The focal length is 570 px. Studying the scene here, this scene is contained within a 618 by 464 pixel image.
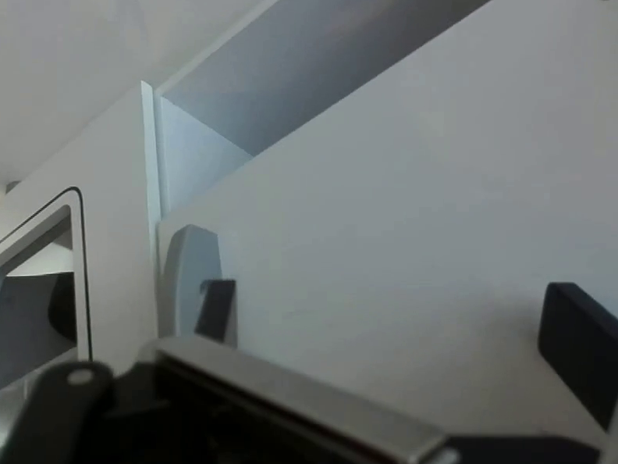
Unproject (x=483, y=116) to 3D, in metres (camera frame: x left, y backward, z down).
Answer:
(-0.064, -0.213, -0.043)

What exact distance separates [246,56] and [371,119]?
0.141 metres

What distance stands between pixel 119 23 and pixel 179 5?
0.146 ft

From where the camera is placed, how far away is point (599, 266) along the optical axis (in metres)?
0.172

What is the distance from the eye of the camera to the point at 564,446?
9.9 cm

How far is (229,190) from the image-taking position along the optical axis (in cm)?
28.2

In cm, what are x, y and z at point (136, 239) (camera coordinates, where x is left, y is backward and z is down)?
(9.5, -31.2, 0.4)

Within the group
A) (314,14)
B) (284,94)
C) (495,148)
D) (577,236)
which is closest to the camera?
(577,236)

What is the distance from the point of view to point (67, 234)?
38.9 centimetres

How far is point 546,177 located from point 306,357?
10.8 cm

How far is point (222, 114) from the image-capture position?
0.392 metres

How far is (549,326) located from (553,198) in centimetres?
4.7

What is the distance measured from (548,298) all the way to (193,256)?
156 millimetres

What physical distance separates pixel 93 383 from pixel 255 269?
0.147 m

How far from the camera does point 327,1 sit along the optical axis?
330 millimetres

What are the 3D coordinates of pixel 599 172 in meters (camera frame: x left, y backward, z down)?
(-0.090, -0.181, -0.019)

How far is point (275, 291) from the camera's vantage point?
0.242 metres

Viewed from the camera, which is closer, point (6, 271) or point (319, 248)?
point (319, 248)

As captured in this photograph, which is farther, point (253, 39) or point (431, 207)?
point (253, 39)

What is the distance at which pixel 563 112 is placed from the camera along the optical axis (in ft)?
0.639

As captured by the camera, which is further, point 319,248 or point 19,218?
point 19,218

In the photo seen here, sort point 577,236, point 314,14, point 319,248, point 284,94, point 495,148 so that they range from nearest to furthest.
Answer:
point 577,236 → point 495,148 → point 319,248 → point 314,14 → point 284,94

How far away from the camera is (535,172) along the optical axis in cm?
19.4
